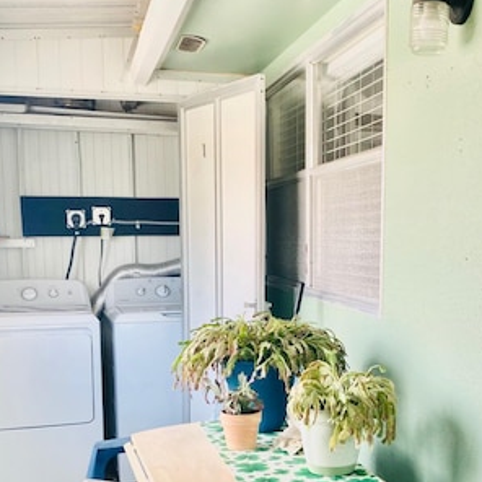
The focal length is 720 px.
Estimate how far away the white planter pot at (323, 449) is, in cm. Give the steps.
Opposite edges: (325, 412), (325, 476)
True size ≈ 17.9 cm
Size in pixels = 476 - 412 = 64 px
Depth = focal length × true size / size in pixels = 720 × 17.9 / 64 = 201.4 cm
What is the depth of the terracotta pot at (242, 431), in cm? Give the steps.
Opposite edges: (219, 417), (261, 417)
True size ≈ 12.9 cm
Size in pixels = 261 - 219 = 42 px
Depth = focal length × true size / size in pixels = 720 × 12.9 / 42 = 221.1 cm
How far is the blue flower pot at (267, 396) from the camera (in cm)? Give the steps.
Opposite edges: (237, 362), (283, 428)
True size ≈ 27.0 cm
Size in pixels = √((283 - 237)² + (428 - 362)²) = 80 px
Depth = focal length × true size / size in pixels = 720 × 27.0 / 80 = 243.0 cm
